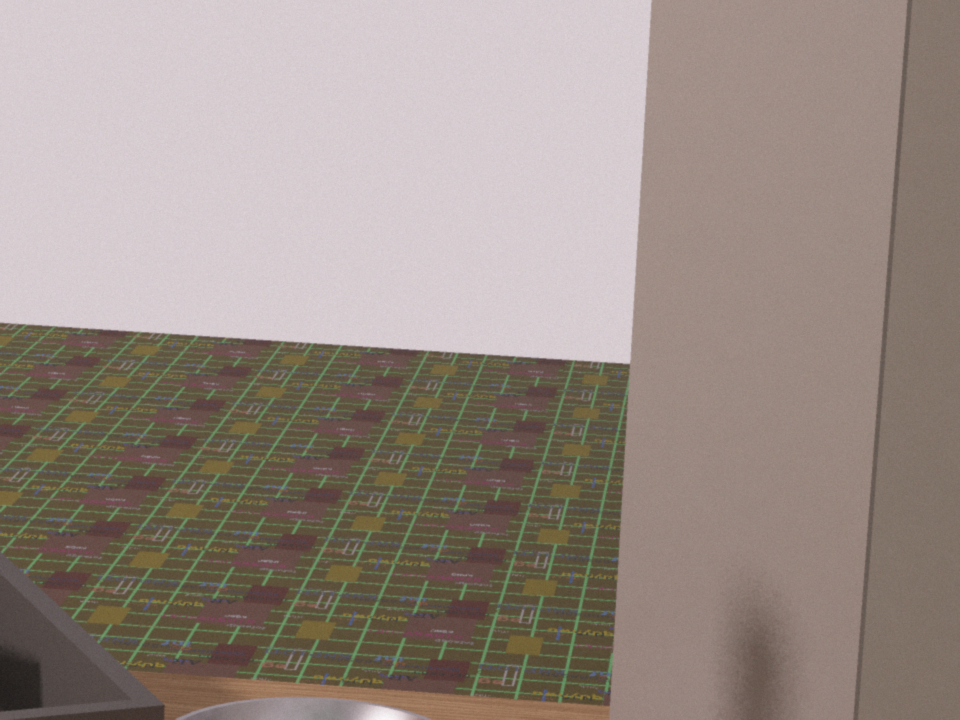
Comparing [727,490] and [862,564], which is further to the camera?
[727,490]

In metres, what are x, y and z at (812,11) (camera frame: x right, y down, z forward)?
(0.137, -0.143, 1.303)

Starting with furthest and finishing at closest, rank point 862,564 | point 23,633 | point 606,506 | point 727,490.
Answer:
point 606,506 > point 23,633 > point 727,490 > point 862,564

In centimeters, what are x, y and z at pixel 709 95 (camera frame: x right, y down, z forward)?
(10.1, -11.6, 139.0)

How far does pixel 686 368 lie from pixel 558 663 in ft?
8.929

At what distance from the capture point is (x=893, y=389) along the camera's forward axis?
1.253 m

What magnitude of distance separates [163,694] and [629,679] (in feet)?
1.109

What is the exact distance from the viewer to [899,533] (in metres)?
1.262

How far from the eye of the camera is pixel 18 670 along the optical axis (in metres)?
1.643

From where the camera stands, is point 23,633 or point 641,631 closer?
point 641,631

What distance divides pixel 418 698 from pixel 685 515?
0.352 metres

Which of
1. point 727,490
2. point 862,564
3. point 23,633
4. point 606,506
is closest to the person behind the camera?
point 862,564

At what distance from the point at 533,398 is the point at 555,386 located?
11.5 cm

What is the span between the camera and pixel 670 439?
1.438m

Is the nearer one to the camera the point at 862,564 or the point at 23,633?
the point at 862,564

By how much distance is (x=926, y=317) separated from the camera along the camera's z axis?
4.075ft

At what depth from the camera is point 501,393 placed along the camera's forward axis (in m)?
5.662

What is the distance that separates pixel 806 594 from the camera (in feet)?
4.354

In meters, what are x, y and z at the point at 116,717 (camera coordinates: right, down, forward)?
(-0.167, 0.164, 1.459)

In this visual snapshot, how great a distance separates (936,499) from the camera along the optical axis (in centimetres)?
125.3

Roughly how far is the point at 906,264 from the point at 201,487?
3.726 m

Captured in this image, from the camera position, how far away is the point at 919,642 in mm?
1266

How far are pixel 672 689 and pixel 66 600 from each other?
2917 mm
